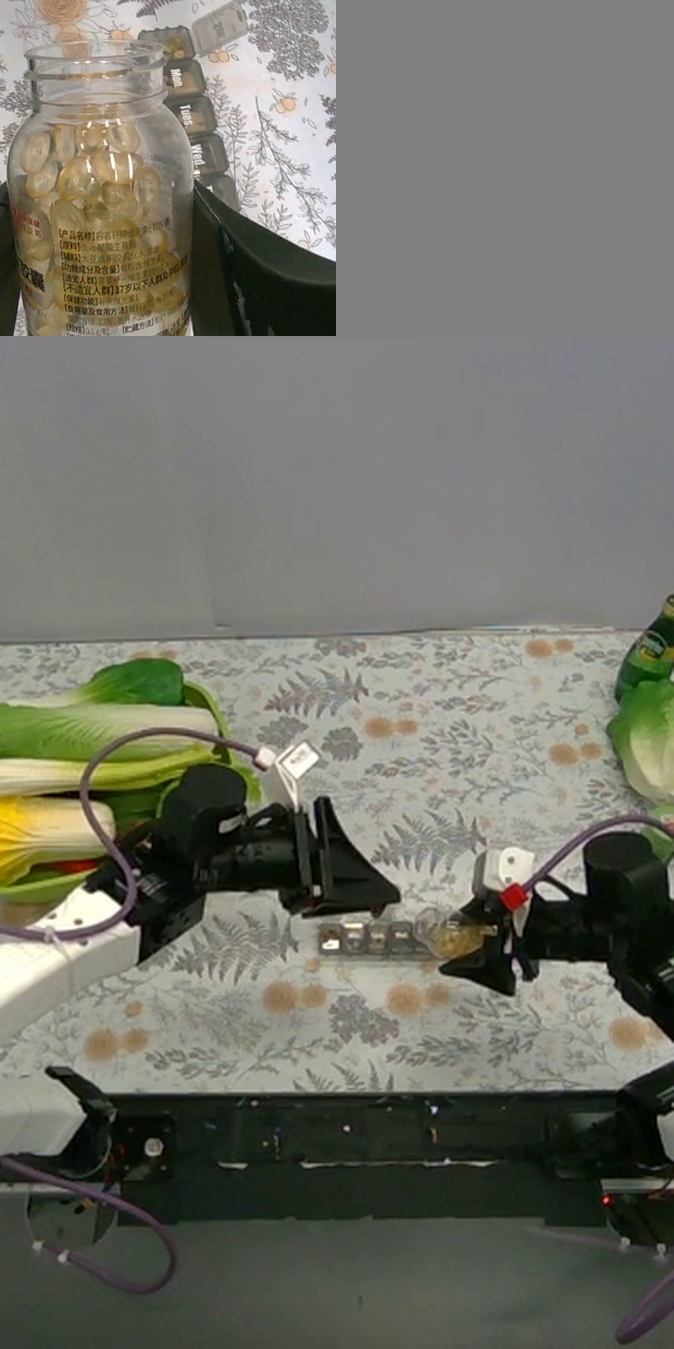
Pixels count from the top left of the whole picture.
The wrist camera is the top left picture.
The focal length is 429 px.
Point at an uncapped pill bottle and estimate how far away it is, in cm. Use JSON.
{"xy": [101, 225], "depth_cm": 9.7}
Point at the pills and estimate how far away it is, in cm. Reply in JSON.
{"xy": [89, 171], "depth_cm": 9.7}
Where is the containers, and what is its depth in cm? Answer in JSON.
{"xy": [196, 119], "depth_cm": 29.0}
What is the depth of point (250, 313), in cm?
7.3
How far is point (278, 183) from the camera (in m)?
0.300
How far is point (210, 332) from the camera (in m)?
0.103
